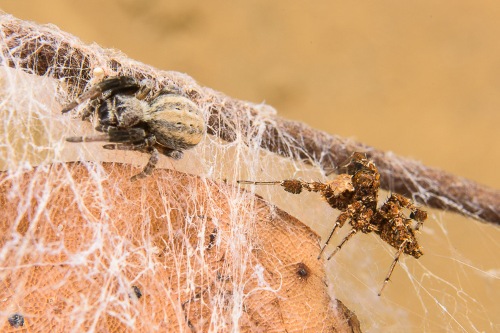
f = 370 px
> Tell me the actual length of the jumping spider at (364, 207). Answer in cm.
1.3 centimetres
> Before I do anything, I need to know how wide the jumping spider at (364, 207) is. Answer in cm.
0.7 centimetres
